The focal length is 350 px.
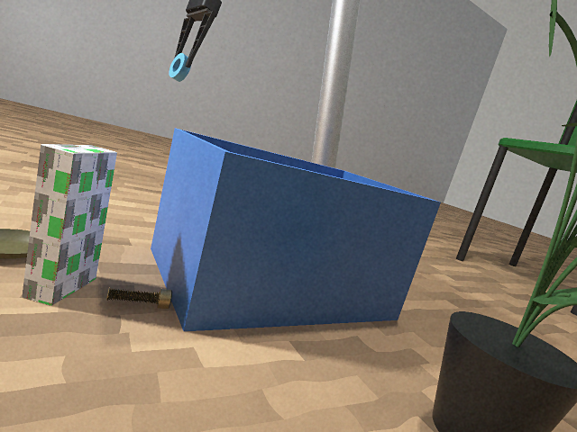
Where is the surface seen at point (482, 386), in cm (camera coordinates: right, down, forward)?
(17.9, 15.8, 32.3)

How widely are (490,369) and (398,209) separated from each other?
26.4cm

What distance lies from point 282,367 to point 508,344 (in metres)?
0.24

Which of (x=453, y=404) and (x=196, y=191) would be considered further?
(x=196, y=191)

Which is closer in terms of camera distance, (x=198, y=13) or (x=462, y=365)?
(x=462, y=365)

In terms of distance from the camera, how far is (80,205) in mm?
400

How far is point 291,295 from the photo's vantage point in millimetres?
483

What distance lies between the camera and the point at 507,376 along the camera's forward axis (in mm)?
308

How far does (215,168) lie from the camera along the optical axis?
0.40 m

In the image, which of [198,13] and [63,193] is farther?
[198,13]

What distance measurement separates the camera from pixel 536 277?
1.38 m

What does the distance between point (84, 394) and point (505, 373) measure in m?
0.36

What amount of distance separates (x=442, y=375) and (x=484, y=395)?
54 millimetres

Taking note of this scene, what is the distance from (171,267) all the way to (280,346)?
0.19m

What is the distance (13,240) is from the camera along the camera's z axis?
513 mm

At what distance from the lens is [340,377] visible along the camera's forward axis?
41.4 cm

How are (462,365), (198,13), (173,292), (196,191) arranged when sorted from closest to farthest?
(462,365)
(196,191)
(173,292)
(198,13)

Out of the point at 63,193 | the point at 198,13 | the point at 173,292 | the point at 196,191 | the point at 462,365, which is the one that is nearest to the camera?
the point at 462,365

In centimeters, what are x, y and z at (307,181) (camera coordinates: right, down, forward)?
(2.4, -4.3, 43.8)

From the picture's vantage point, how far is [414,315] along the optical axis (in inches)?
26.08

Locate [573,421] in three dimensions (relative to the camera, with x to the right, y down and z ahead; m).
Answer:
(0.372, 0.269, 0.457)

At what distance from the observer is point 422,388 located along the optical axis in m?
0.44

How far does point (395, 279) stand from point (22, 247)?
0.57m
